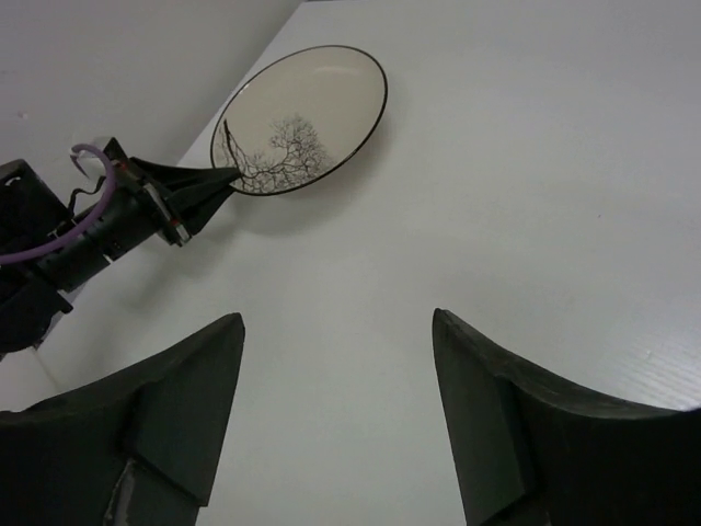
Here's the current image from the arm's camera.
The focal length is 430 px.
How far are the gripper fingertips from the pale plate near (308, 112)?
39.3 cm
